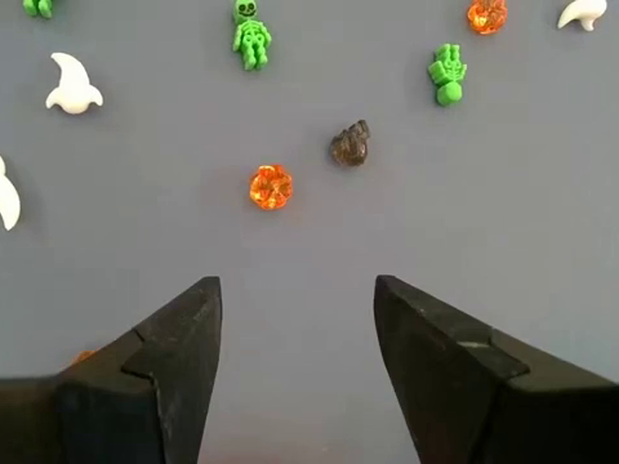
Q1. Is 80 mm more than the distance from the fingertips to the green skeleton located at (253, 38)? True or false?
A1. False.

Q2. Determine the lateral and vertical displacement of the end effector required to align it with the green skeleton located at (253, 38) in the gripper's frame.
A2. 12 mm left, 74 mm up.

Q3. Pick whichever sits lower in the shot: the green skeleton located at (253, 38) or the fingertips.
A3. The fingertips.

